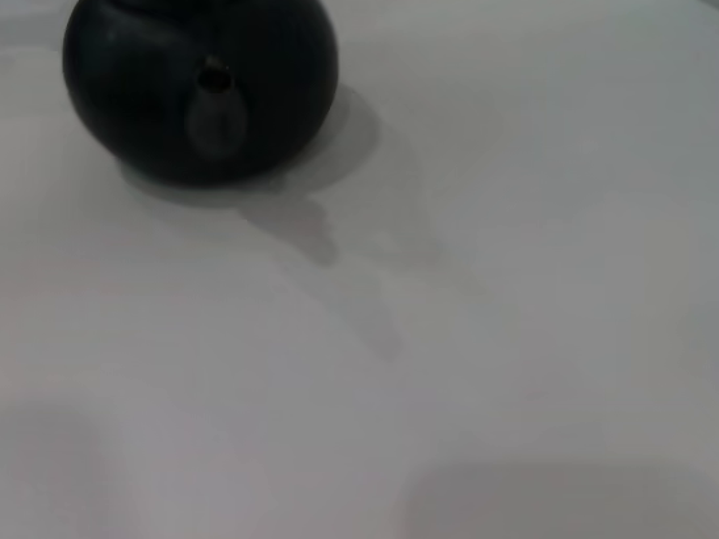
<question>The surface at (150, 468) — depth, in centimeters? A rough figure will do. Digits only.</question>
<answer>28</answer>
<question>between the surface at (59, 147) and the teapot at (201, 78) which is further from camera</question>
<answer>surface at (59, 147)</answer>
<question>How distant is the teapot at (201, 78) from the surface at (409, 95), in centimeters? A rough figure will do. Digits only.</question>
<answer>18</answer>
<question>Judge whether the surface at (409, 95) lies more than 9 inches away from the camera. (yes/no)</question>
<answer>Yes</answer>
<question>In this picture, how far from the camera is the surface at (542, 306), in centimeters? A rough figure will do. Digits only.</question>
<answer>32</answer>
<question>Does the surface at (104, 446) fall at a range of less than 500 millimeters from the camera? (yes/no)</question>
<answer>Yes</answer>
